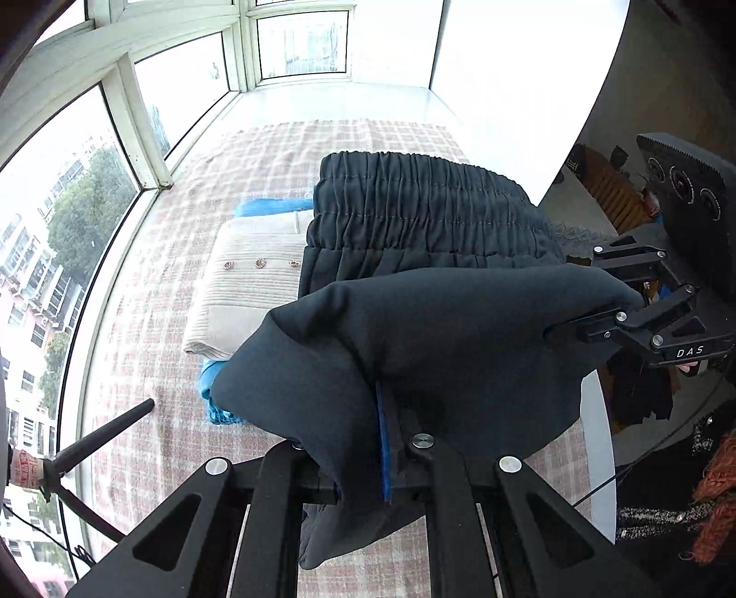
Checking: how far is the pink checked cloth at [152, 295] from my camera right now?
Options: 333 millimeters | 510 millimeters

333 millimeters

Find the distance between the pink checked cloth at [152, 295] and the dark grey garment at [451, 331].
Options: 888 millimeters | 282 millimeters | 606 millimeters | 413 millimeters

413 millimeters

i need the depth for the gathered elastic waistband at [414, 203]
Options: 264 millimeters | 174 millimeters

174 millimeters

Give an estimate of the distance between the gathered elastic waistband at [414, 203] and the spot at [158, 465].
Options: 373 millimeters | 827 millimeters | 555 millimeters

373 millimeters

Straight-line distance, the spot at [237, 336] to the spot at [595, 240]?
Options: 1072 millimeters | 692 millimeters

1072 millimeters

